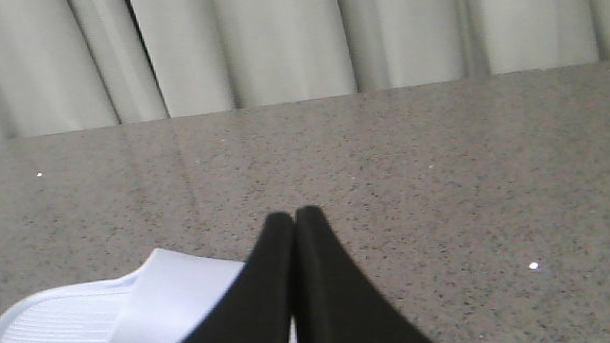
After going 7.9 cm forward, am I still short of the slipper at <90, 314>? Yes
pointing at the slipper at <90, 314>: required horizontal and vertical move Left by 13.8 cm / down by 18.9 cm
